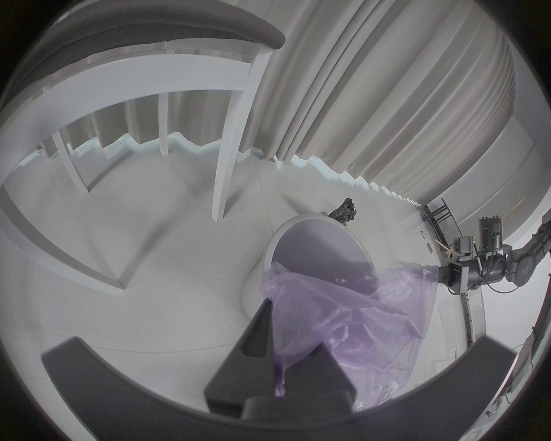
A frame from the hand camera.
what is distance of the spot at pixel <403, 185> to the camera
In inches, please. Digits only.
48.6

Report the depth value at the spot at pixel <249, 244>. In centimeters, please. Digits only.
43.8

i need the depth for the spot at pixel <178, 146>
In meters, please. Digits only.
0.525

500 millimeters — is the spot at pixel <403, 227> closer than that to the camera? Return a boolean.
False

